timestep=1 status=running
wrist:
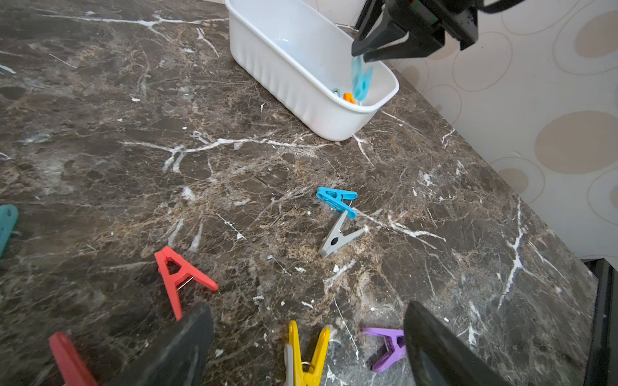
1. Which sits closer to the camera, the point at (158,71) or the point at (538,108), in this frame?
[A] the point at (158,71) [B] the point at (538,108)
A
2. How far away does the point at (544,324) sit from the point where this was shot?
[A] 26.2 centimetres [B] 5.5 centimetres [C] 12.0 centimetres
A
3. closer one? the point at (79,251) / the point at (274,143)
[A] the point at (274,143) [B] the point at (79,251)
B
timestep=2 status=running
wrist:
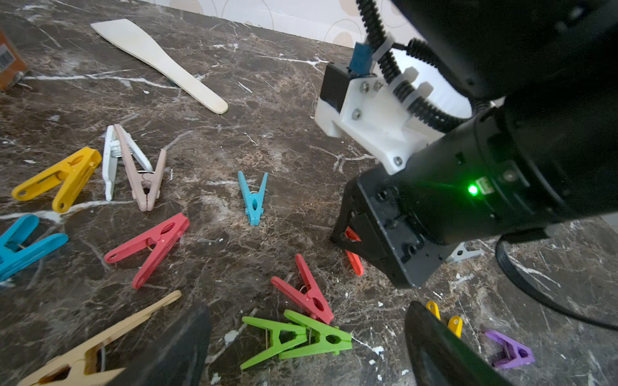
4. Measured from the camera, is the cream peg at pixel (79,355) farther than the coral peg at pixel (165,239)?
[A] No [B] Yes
A
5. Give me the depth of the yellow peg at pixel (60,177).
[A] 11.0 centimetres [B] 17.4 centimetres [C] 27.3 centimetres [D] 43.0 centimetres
B
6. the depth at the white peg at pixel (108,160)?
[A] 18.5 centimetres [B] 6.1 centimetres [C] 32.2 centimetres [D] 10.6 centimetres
A
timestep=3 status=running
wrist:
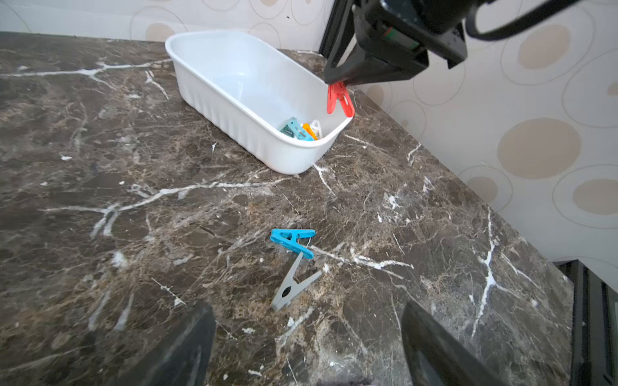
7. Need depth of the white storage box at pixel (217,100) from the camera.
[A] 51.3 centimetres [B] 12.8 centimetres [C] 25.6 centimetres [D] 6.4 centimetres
C
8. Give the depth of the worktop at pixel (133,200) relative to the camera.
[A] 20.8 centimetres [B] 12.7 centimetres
A
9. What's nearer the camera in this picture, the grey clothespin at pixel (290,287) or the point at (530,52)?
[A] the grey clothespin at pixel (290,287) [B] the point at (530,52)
A
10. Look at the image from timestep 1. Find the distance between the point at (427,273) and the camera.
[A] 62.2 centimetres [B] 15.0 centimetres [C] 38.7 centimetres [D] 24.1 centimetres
D
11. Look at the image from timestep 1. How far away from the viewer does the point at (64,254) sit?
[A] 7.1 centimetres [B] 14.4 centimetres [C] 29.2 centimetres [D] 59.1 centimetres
B
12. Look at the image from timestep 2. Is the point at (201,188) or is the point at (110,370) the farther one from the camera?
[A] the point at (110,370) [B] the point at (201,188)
B
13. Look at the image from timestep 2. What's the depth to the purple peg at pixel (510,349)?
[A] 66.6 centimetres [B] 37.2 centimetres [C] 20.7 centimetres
C
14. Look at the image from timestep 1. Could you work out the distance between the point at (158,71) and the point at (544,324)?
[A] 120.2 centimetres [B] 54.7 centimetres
B
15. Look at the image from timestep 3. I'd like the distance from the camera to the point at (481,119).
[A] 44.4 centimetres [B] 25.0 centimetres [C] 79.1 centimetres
A
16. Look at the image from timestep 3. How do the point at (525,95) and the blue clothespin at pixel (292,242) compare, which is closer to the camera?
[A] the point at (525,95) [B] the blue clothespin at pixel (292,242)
B
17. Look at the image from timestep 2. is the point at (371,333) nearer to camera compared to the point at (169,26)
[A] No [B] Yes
B
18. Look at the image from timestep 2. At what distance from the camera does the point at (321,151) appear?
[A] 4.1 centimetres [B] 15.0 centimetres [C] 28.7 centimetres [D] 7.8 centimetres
C
